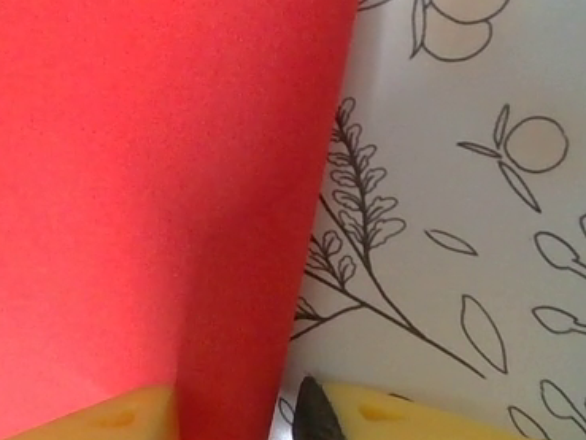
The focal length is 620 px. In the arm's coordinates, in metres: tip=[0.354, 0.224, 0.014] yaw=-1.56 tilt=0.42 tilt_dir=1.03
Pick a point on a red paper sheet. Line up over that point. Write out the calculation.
Red paper sheet: pixel (75, 126)
Where the gripper would land: (249, 410)
Error right in the picture ~ -0.026 m
Error up in the picture ~ 0.042 m
Picture right, in the arm's axes = (cos(yaw), sin(yaw)) = (cos(-1.56), sin(-1.56)) = (0.011, -1.000)
Picture up, in the arm's axes = (-sin(yaw), cos(yaw)) = (1.000, 0.011)
Move = error right * picture right + error up * picture up = -0.026 * (0.011, -1.000) + 0.042 * (1.000, 0.011) = (0.042, 0.026) m
New position = tip + move = (0.354, 0.224) + (0.042, 0.026) = (0.396, 0.250) m
Distance to move = sqrt(0.042**2 + 0.026**2) = 0.049 m
Lined up before moving (within 0.02 m)? 0.049 >= 0.02, so no
